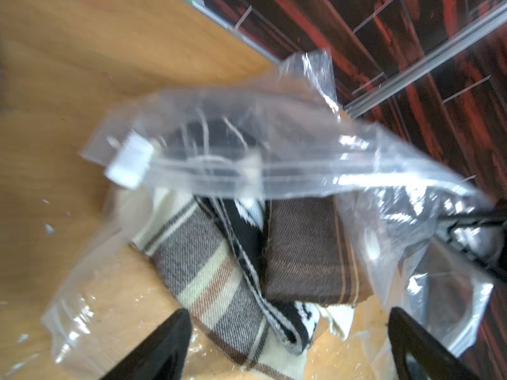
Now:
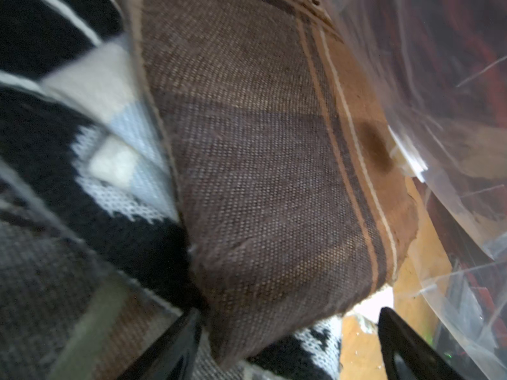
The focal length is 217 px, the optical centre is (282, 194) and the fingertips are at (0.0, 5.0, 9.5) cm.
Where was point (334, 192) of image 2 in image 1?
[330, 240]
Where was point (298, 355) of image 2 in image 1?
[295, 314]
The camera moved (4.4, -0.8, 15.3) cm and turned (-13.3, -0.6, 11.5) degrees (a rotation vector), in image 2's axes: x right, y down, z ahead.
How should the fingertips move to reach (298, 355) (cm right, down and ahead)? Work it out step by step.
Same point in image 1: (295, 314)
Lens distortion: small
Corrected for the turn = (295, 314) rotated by (13.3, 0.6, -11.5) degrees = (313, 251)
Shift in y = 251 - 355 = -104 px
Pixels from centre = 251 - 194 = 57 px
Depth = (focal length · move down - pixels from centre · move ahead) / shift = (217 · (-0.8) - 57 · 15.3) / (-104) = (-173.6 - 872.1) / (-104) = -1045.7 / (-104) = 10.1 cm
Right of the camera ≈ 0.7 cm
Down from the camera ≈ 7.0 cm
Offset = (right, down, depth) - fingertips = (0.7, 7.0, 10.1) - (0.0, 5.0, 9.5) = (0.7, 2.0, 0.6) cm
Between the fingers? no
